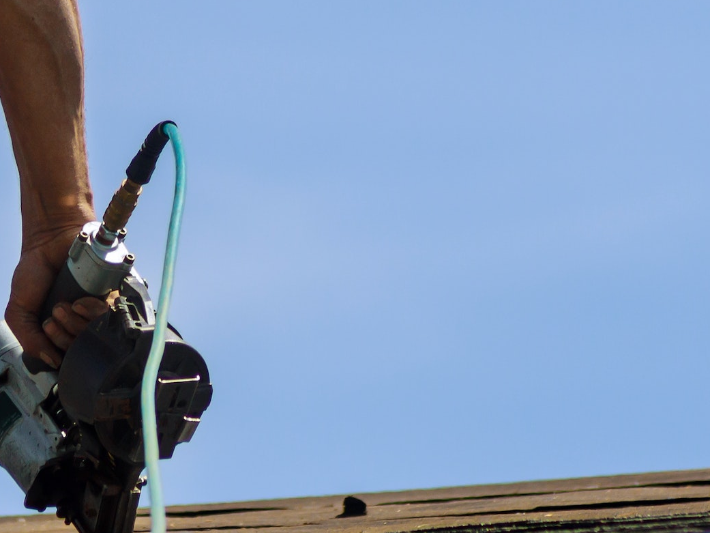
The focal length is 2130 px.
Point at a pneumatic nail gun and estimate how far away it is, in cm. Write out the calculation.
Location: (89, 383)
Edge pixels: (60, 514), (158, 125)
Size in the image = √((158 − 60)² + (514 − 125)²) = 401 px
Physical size ≈ 34.0 cm
Depth = focal length × physical size ÷ size in the image = 2130 × 34.0 ÷ 401 = 180.6 cm
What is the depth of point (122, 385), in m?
1.71
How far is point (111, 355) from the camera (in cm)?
171.2
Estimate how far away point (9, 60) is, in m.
1.78
